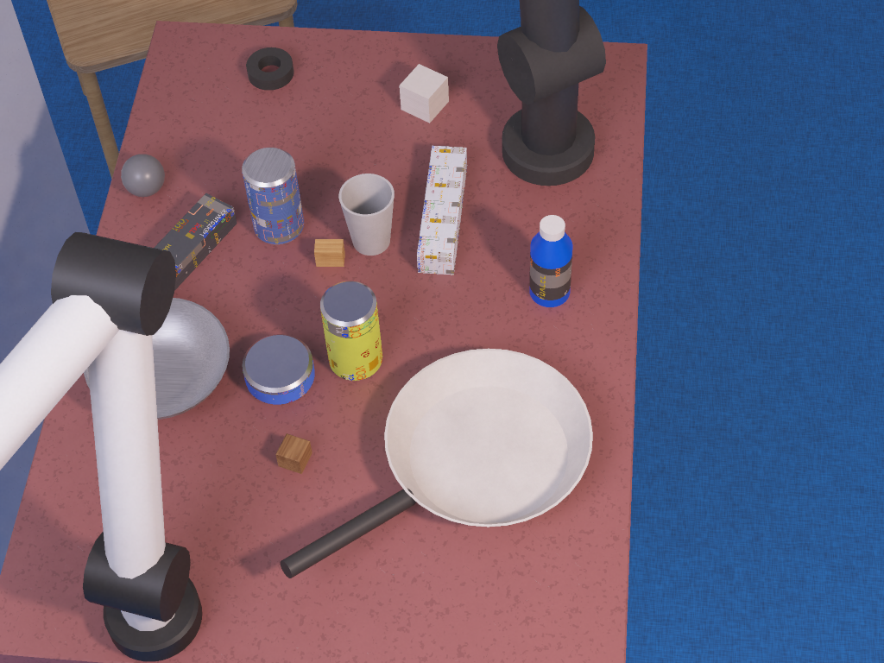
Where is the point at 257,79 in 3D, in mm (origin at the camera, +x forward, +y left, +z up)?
(2224, 255, 348)

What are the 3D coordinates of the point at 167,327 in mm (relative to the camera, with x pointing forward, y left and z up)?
(1987, 339, 5)

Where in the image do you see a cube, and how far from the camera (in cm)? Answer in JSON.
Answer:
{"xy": [424, 93], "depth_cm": 215.9}

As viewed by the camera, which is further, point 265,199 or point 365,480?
point 265,199

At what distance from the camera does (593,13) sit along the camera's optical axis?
3.58 metres

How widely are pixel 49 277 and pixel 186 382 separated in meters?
0.72

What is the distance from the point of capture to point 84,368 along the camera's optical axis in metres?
1.45

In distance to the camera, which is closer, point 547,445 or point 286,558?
point 286,558

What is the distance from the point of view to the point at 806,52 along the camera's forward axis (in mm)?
3495

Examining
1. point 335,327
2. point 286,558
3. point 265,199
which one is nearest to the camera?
point 286,558

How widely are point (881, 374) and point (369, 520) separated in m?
1.53

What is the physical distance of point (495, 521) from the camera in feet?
6.01

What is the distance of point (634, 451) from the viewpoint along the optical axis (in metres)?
2.93

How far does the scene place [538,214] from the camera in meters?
2.09

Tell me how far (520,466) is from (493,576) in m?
0.14

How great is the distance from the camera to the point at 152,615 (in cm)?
166.1

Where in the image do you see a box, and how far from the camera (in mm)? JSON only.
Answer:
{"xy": [442, 211], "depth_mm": 2053}

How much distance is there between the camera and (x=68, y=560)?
1.82m

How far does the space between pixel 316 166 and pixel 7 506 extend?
0.76m
